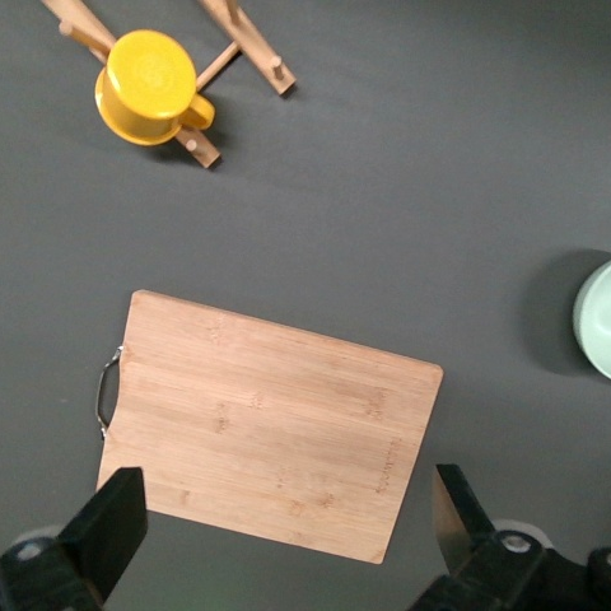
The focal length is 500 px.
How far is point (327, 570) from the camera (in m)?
0.571
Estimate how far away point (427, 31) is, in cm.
46.9
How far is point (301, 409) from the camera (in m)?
0.523
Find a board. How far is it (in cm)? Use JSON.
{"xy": [265, 429], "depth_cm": 52.8}
